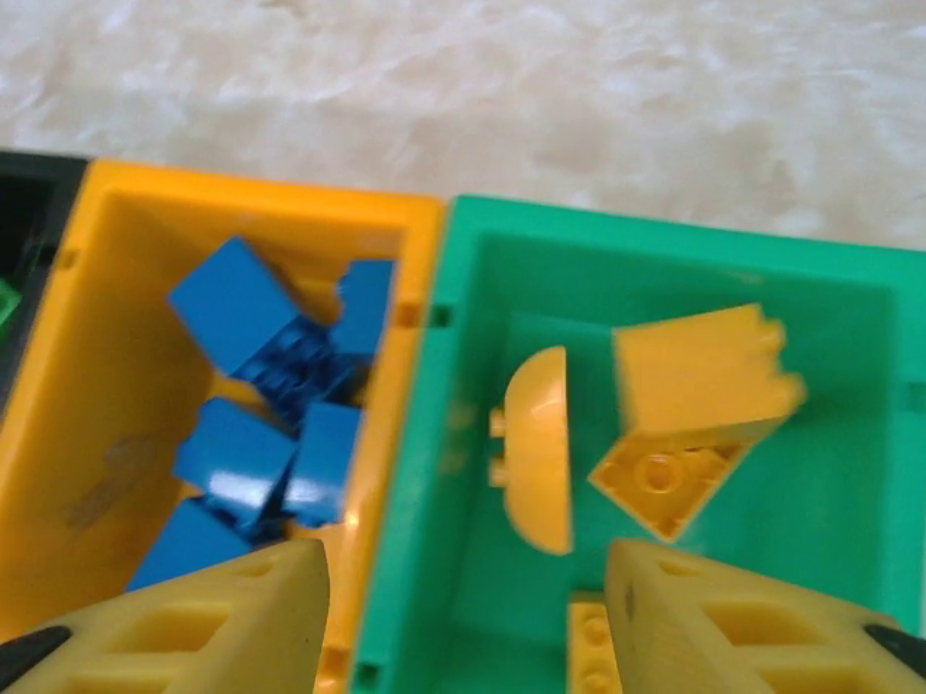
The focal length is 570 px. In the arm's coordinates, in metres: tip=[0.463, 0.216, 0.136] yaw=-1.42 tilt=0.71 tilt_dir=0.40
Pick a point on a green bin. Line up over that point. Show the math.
Green bin: pixel (434, 477)
Where the gripper would land: (532, 523)
Error right in the image: about -0.017 m
Error up in the image: about 0.015 m
Image right, in the arm's axes = (cos(yaw), sin(yaw)) = (cos(-1.42), sin(-1.42)) = (0.150, -0.989)
Image up, in the arm's axes = (-sin(yaw), cos(yaw)) = (0.989, 0.150)
Move = error right * image right + error up * image up = -0.017 * (0.150, -0.989) + 0.015 * (0.989, 0.150) = (0.012, 0.019) m
Target = tip + move = (0.463, 0.216) + (0.012, 0.019) = (0.475, 0.235) m
Length of the move = sqrt(0.012^2 + 0.019^2) = 0.022 m
Lined up already (within 0.02 m)? 0.022 >= 0.02, so no
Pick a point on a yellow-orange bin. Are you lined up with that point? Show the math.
Yellow-orange bin: pixel (109, 289)
Where the gripper would land: (532, 523)
Error right in the image: about -0.129 m
Error up in the image: about 0.075 m
Image right, in the arm's axes = (cos(yaw), sin(yaw)) = (cos(-1.42), sin(-1.42)) = (0.150, -0.989)
Image up, in the arm's axes = (-sin(yaw), cos(yaw)) = (0.989, 0.150)
Move = error right * image right + error up * image up = -0.129 * (0.150, -0.989) + 0.075 * (0.989, 0.150) = (0.055, 0.139) m
Target = tip + move = (0.463, 0.216) + (0.055, 0.139) = (0.518, 0.355) m
Length of the move = sqrt(0.055^2 + 0.139^2) = 0.149 m
Lined up (within 0.02 m)? 0.149 >= 0.02, so no
